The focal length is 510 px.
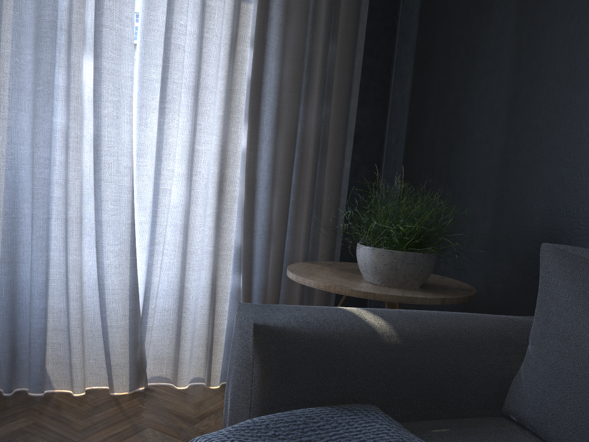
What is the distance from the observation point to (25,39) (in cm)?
186

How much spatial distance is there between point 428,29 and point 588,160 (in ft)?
3.57

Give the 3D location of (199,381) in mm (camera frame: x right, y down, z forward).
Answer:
(-406, 650, 2174)

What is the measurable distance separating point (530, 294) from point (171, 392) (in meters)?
1.40

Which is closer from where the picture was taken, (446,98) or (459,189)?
(459,189)

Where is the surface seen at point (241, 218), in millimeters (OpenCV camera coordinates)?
(-225, -45, 2154)

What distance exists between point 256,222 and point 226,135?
0.38 metres

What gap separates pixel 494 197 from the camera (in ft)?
5.56

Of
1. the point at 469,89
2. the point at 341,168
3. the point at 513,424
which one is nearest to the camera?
the point at 513,424

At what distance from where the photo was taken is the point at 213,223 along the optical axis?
2123 millimetres

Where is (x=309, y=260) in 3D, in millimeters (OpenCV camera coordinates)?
(65, 139, 2276)

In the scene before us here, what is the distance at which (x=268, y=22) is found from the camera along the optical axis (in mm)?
2062

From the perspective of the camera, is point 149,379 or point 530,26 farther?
point 149,379

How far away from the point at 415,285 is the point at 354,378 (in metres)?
0.51

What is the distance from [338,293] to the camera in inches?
54.4

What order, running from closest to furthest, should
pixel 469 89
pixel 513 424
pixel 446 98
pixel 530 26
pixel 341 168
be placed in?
1. pixel 513 424
2. pixel 530 26
3. pixel 469 89
4. pixel 446 98
5. pixel 341 168

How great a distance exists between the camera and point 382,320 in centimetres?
112

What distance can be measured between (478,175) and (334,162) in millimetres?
637

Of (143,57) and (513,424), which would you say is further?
(143,57)

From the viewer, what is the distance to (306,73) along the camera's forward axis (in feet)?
7.09

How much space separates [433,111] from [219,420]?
1473mm

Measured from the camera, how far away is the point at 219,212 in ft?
6.90

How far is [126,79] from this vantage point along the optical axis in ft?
6.41
